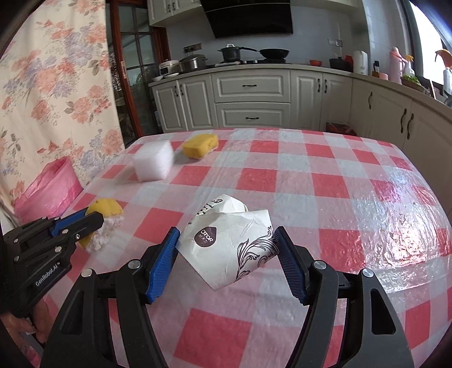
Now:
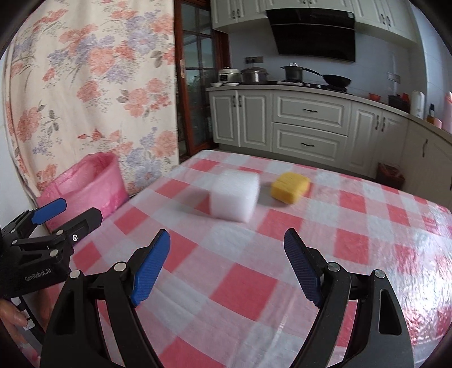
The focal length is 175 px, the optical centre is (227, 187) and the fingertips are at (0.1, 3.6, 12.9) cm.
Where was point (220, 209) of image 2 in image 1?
[142, 173]
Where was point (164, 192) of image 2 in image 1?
[107, 176]
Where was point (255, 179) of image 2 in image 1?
[164, 142]
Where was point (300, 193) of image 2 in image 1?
[209, 147]
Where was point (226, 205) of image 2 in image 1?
[144, 167]
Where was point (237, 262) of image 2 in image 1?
[153, 206]
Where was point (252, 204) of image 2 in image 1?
[167, 164]
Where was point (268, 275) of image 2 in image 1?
[175, 211]
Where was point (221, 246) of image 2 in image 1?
[143, 199]
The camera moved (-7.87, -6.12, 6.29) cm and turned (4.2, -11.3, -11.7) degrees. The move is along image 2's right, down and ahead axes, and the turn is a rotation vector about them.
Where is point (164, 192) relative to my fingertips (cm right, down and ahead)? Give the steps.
In image 1: (107, 176)
Lens distortion: too large to triangulate
Depth: about 34.2 cm
Right of the camera: about -12.8 cm
Down from the camera: about 1.1 cm
Offset = (right, down, depth) - fingertips = (-12.8, 1.1, 34.2) - (0.1, 3.6, 12.9) = (-12.9, -2.5, 21.3) cm
Is that point where the fingertips would close? no
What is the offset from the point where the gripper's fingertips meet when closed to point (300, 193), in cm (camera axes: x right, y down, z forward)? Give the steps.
In image 1: (209, 147)
Lens distortion: too large to triangulate
Depth: about 26.7 cm
Right of the camera: about 12.0 cm
Down from the camera: about 1.0 cm
Offset = (right, down, depth) - fingertips = (12.0, 1.0, 26.7) - (0.1, 3.6, 12.9) = (11.9, -2.6, 13.8) cm
Is that point where the fingertips would close? no
